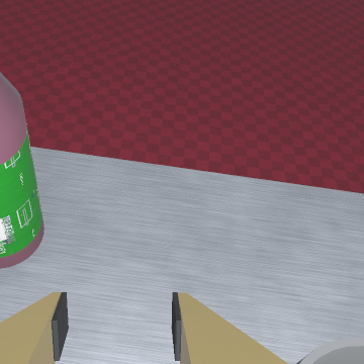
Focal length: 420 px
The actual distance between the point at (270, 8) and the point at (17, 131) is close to 205 centimeters.
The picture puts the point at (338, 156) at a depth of 147 centimeters.
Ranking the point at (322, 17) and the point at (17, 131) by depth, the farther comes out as the point at (322, 17).
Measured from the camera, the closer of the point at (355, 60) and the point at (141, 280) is the point at (141, 280).
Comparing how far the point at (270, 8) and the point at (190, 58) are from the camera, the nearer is the point at (190, 58).
